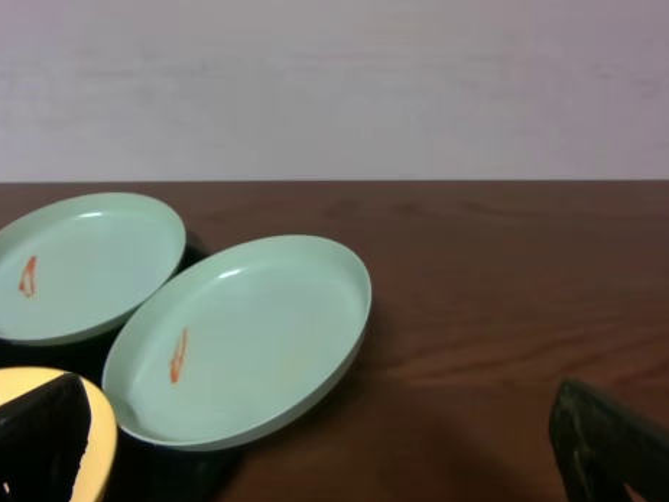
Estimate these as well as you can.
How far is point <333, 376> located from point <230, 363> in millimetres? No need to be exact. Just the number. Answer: 92
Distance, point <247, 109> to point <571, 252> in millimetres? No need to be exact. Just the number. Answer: 392
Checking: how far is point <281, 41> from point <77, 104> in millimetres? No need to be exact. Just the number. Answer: 263
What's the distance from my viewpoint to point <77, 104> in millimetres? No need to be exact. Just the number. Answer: 556
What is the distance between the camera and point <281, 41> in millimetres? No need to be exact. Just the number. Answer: 525
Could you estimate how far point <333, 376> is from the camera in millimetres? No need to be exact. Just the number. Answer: 260
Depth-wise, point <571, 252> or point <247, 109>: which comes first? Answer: point <571, 252>
